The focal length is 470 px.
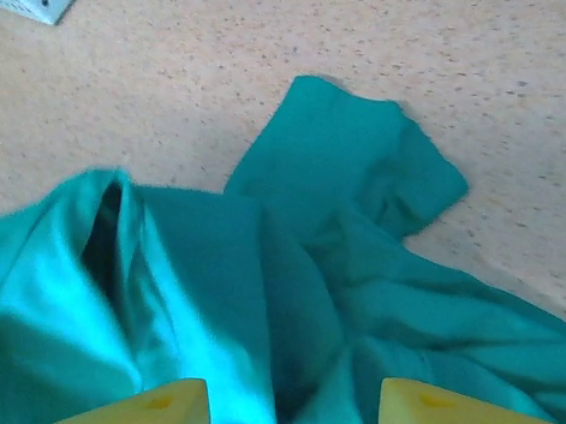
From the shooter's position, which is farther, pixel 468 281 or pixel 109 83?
pixel 109 83

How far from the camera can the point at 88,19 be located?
0.49 metres

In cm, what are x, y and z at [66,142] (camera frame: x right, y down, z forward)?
(-19.9, -6.4, 43.5)

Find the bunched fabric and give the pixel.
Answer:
(261, 284)

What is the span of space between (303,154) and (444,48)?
12.3 centimetres

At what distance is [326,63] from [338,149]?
8.2 centimetres

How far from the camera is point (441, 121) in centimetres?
30.9

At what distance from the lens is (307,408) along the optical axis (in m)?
0.19

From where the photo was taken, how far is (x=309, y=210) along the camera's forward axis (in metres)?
0.31

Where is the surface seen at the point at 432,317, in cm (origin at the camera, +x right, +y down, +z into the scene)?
(7.2, 5.1, 22.5)

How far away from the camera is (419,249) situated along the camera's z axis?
28.2 centimetres

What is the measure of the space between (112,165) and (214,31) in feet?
0.48

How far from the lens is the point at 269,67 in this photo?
1.246ft

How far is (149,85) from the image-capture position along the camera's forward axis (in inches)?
16.64

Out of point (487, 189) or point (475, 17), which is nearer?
point (487, 189)

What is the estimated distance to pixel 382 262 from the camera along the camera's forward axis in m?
0.24

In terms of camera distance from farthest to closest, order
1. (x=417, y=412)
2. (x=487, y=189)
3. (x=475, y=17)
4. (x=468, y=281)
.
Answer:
(x=475, y=17) → (x=487, y=189) → (x=468, y=281) → (x=417, y=412)

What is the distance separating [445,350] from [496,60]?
19.9cm
